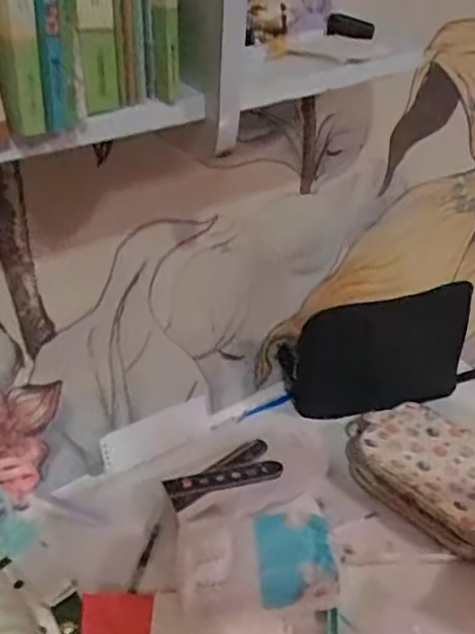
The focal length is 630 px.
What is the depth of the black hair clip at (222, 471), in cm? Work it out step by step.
Edge pixels: (170, 500), (280, 462)
Actual span ≈ 14.2 cm
Span in pixels = √((280 − 170)² + (500 − 462)²) = 116 px
Distance from the camera = focal length × actual span / span in pixels = 630 × 14.2 / 116 = 77.1 cm
